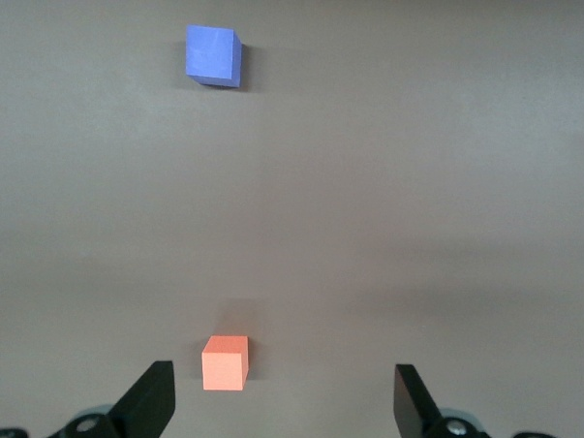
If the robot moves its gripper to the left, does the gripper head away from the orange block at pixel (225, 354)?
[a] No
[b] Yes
a
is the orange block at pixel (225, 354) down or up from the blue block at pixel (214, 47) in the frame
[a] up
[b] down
b
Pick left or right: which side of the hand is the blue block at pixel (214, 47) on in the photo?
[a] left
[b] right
a
